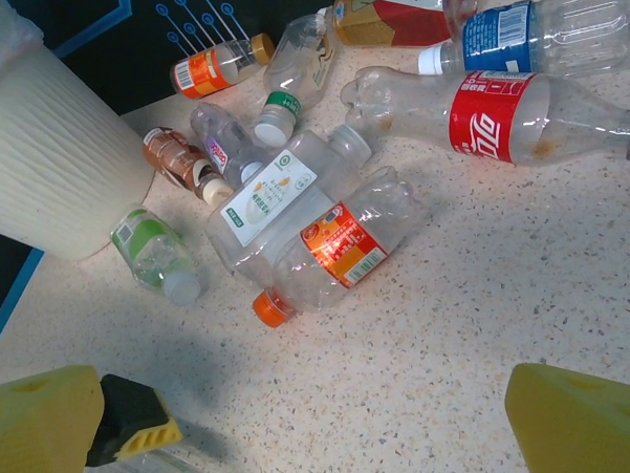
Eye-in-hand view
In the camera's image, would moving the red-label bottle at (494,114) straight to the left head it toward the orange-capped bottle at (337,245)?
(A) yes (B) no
A
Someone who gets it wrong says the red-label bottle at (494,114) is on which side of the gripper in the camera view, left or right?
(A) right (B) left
B
